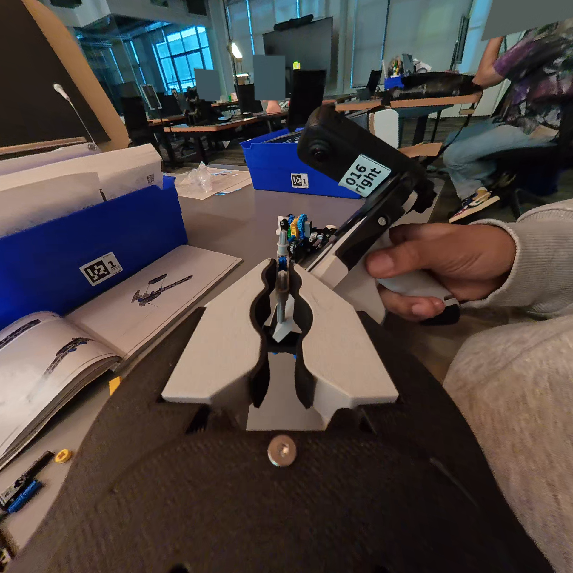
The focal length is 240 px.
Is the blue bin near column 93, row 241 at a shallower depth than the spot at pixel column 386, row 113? Yes.
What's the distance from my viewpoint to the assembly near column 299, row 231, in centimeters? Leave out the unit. 31.2
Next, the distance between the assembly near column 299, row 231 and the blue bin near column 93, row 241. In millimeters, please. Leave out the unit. 249
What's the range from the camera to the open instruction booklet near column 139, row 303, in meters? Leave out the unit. 0.286
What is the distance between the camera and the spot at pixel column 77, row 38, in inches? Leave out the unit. 196.7
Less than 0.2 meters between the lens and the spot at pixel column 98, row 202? No.
